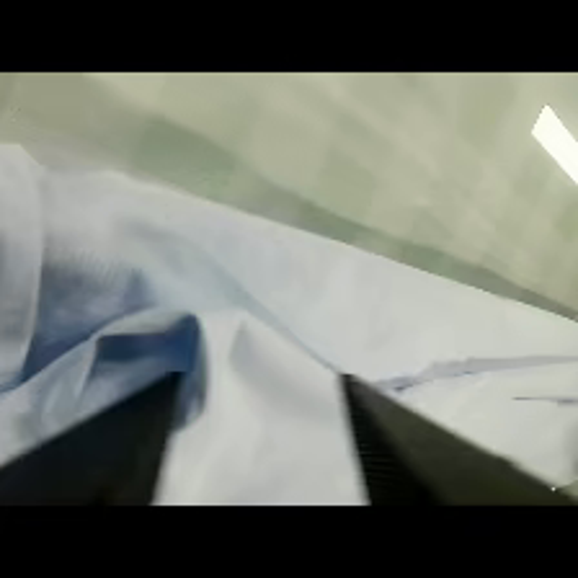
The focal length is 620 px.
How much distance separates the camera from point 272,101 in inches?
8.76

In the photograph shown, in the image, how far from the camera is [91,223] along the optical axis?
19.0 cm

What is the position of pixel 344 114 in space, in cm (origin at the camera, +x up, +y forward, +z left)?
(7.4, 24.8, -3.0)

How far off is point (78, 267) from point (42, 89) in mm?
53

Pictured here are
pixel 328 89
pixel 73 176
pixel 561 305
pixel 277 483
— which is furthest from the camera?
pixel 561 305

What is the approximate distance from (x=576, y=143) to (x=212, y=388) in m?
0.292

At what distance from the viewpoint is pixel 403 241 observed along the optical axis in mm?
304

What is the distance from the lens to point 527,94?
1.094ft

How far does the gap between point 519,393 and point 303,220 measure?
0.292 m

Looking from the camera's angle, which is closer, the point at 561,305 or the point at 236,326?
the point at 236,326

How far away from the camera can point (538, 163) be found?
366 millimetres

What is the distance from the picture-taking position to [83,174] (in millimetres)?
185

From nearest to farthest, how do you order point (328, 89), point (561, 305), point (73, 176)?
point (73, 176)
point (328, 89)
point (561, 305)

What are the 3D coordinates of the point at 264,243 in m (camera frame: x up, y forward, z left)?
(0.022, 0.244, 0.002)

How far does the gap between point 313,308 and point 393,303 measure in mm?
59

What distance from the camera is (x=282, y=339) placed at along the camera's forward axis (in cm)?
26.9

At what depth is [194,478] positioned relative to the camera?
0.863ft

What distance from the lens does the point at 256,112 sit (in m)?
0.220

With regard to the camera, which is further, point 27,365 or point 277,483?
point 277,483

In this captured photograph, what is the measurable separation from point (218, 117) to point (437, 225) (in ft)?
0.499

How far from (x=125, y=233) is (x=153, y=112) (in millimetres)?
39

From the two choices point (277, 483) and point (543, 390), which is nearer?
point (277, 483)

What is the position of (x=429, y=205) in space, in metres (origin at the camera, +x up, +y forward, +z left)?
(0.047, 0.308, -0.080)
